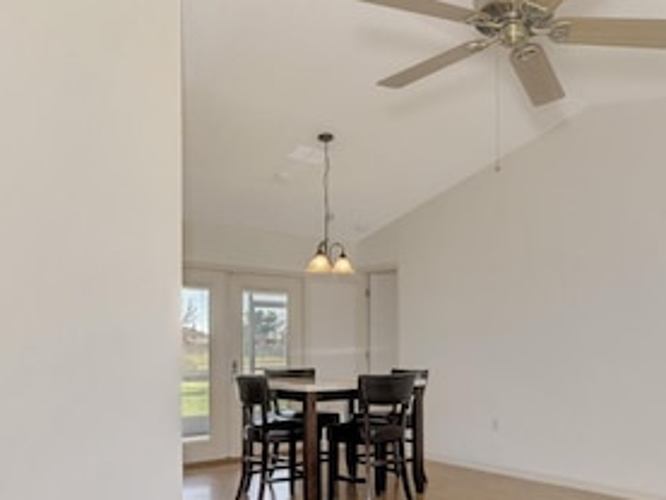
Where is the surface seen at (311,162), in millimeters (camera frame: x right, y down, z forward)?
(-128, -693, 5876)

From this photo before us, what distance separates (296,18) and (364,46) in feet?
1.57

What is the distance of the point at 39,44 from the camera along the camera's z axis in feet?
11.2

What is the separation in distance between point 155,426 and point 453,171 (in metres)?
3.84

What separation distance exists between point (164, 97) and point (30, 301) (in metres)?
1.20

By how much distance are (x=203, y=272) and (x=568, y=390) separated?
141 inches

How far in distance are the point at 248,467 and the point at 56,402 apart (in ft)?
6.52

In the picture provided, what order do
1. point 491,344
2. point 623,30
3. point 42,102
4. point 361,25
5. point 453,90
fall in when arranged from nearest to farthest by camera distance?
point 623,30
point 42,102
point 361,25
point 453,90
point 491,344

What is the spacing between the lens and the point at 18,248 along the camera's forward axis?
3.25 meters

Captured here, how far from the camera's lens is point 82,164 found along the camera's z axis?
136 inches

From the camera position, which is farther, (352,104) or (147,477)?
(352,104)

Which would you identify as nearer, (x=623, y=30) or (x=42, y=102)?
(x=623, y=30)

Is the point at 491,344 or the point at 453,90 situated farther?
the point at 491,344

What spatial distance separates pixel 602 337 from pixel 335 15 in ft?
9.88

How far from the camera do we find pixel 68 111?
3455 mm

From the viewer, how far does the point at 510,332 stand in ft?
19.2

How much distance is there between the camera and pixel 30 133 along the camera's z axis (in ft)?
11.0

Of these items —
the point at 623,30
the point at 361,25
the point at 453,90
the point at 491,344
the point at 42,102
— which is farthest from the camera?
the point at 491,344

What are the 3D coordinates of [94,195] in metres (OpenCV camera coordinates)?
(-1.07, -0.23, 3.48)

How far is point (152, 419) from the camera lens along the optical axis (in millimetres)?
3488

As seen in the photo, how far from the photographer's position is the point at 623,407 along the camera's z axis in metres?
4.81

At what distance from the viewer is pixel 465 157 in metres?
6.13

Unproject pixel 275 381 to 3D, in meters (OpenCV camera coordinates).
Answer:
(-0.44, 1.09, 5.64)
